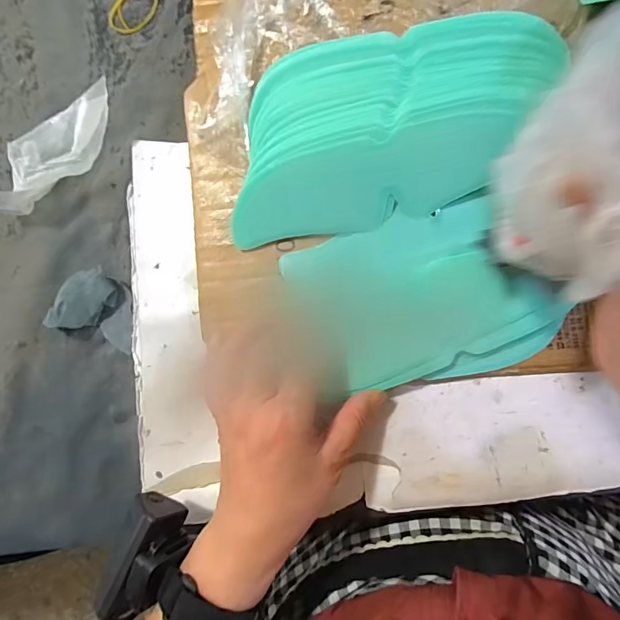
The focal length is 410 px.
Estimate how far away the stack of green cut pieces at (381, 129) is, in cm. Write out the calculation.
Endpoints: (248, 123), (567, 62)
Actual size ≈ 22.8 cm
Size in pixels = √((567 - 248)² + (123 - 62)²) = 325 px
Depth = focal length · actual size / size in pixels = 410 · 22.8 / 325 = 28.8 cm
